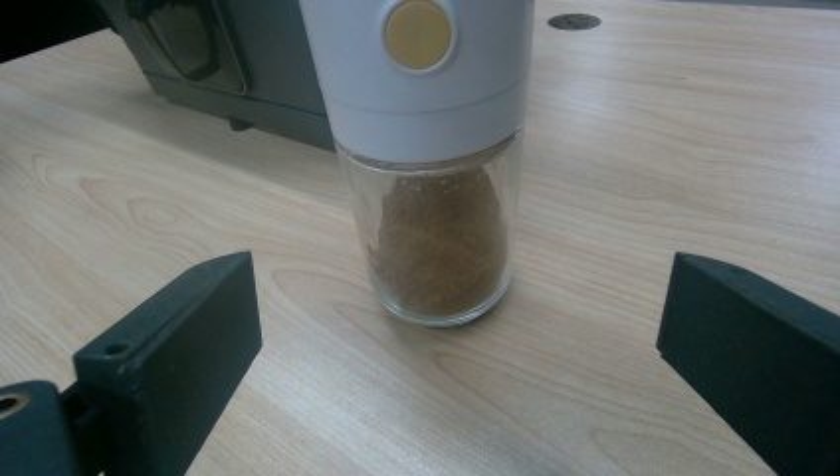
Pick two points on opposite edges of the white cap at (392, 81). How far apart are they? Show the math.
Actual size: about 5.0 cm
Opposite edges: (319, 81), (525, 81)
Size in the image = 525 - 319 = 206 px
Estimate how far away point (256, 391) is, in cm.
15.1
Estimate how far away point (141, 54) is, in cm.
32.8
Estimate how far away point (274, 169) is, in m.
0.261
